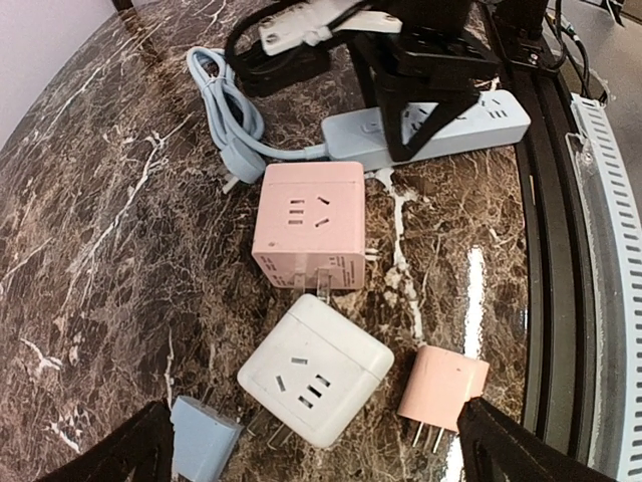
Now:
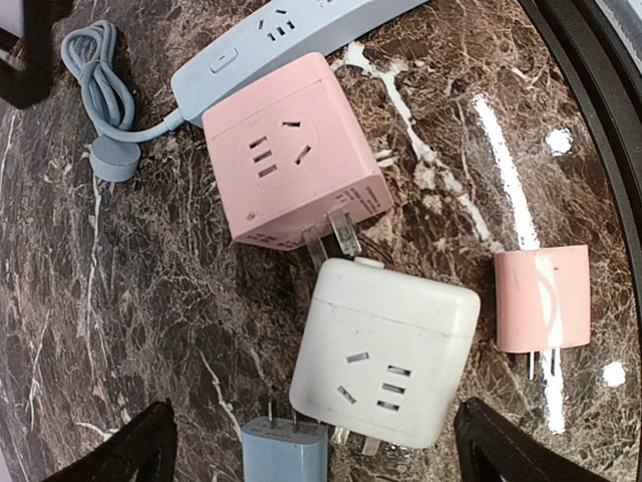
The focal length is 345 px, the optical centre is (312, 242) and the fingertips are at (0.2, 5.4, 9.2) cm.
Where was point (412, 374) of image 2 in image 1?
[331, 386]
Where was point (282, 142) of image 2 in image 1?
[313, 209]
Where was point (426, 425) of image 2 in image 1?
[326, 427]
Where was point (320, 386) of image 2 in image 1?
[266, 370]
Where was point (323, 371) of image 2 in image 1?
[272, 360]
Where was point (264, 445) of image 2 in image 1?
[191, 413]
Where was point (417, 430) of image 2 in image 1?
[318, 428]
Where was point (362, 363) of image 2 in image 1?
[300, 366]
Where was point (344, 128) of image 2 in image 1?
[354, 218]
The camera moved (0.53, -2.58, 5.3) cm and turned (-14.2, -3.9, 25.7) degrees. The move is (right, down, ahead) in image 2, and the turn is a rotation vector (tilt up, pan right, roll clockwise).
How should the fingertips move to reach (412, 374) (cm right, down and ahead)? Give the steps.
Match in image 1: (331, 386)
Lens distortion: significant, but it mostly cancels in the depth
With the camera's turn undone = (331, 386) rotated by (14.2, 3.9, -25.7) degrees = (391, 271)
Shift in y = 271 − 374 = -103 px
Pixels from centre = 271 − 242 = 29 px
Depth = (focal length × move down − pixels from centre × move ahead) / shift = (345 × (-2.58) − 29 × 5.3) / (-103) = (-890.1 − 153.7) / (-103) = -1043.8 / (-103) = 10.1 cm
Right of the camera ≈ 3.2 cm
Down from the camera ≈ 4.2 cm
Offset = (right, down, depth) − fingertips = (3.2, 4.2, 10.1) − (0.2, 5.4, 9.2) = (3.0, -1.2, 0.9) cm
If I closed now, would that point be between the fingertips? maybe
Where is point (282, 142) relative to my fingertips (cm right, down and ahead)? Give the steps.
Match in image 1: (313, 209)
Lens distortion: too large to triangulate
Depth by eye ≈ 12.0 cm
Right of the camera = (x − centre x) × depth / focal length = (282 − 312) × 12.0 / 345 = -1.0 cm
Down from the camera = (y − centre y) × depth / focal length = (142 − 242) × 12.0 / 345 = -3.5 cm
Offset = (right, down, depth) − fingertips = (-1.0, -3.5, 12.0) − (0.2, 5.4, 9.2) = (-1.2, -8.9, 2.8) cm
If I closed now, would that point be between the fingertips? no
